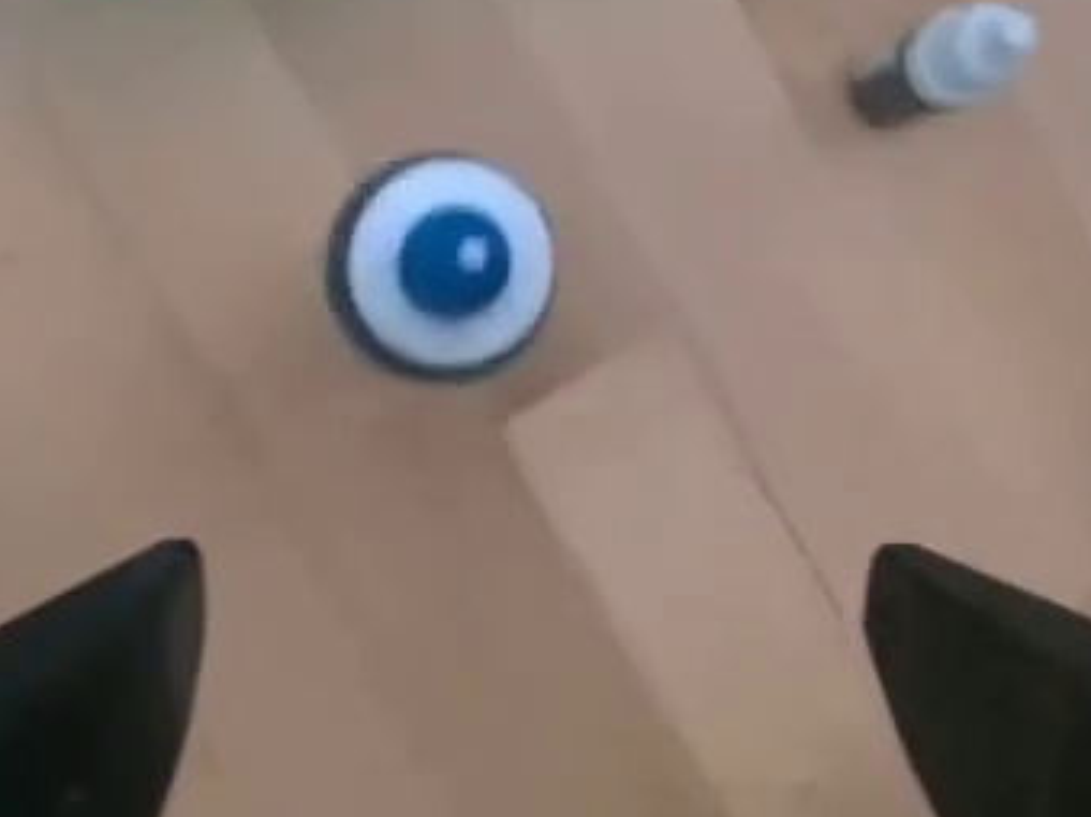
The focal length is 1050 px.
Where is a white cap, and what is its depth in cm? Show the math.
Pixel: (976, 43)
Edges: (950, 8), (992, 91)
Apparent size = sqrt((992 - 950)^2 + (91 - 8)^2) = 93 px
Real size: about 1.9 cm
Depth = focal length * real size / apparent size = 1050 * 1.9 / 93 = 21.5 cm
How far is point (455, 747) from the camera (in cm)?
24.0
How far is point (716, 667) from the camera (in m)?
0.244
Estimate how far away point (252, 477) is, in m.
0.233
